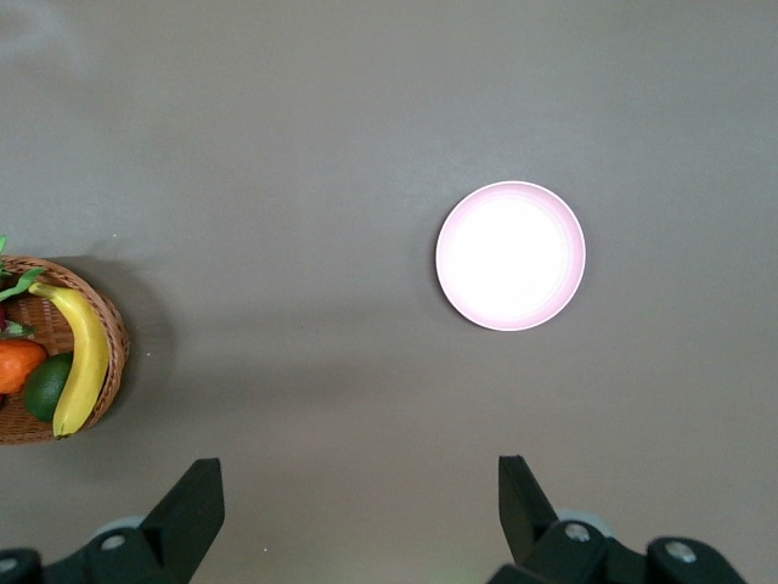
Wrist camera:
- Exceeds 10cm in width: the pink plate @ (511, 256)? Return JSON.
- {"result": true}
